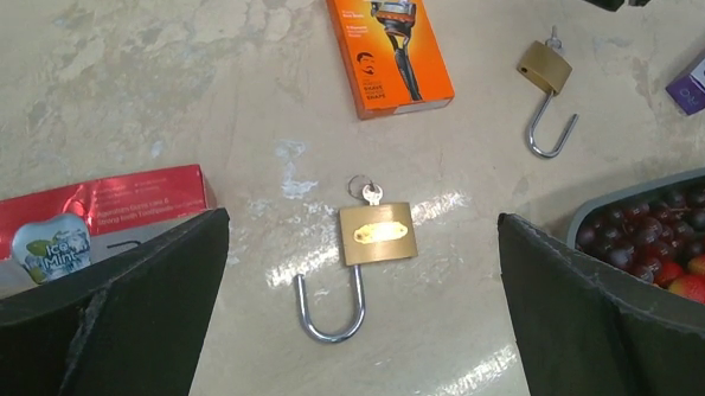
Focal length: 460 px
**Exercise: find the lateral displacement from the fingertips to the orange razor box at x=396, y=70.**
Right: 2.0 cm.

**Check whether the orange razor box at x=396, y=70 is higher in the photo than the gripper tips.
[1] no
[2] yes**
2

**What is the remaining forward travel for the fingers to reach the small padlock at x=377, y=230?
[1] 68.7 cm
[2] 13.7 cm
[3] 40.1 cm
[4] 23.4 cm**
2

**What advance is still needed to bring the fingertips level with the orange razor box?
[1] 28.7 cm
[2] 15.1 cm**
1

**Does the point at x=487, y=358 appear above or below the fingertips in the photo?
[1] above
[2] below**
2

